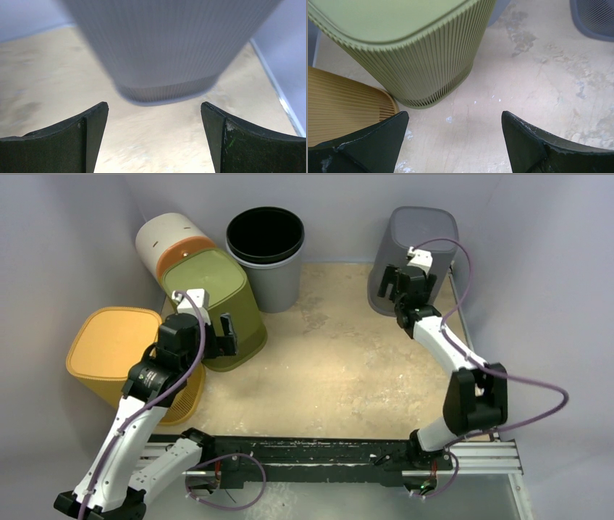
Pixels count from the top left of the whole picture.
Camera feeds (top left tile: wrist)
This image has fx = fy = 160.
Q1. Distance from the end of the fingers to the grey ribbed bin located at (x=169, y=46), please.
A) 63 millimetres
B) 34 millimetres
C) 18 millimetres
A1. A

